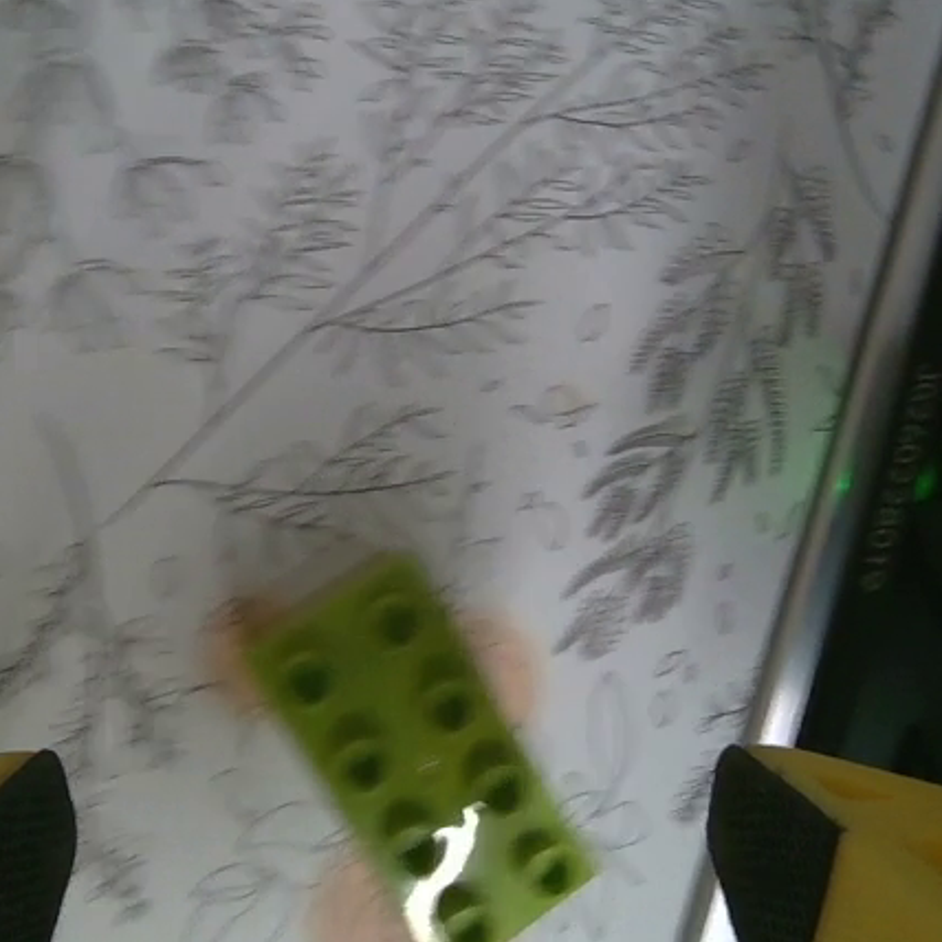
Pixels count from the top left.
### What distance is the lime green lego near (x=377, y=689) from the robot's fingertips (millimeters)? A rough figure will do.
42 millimetres

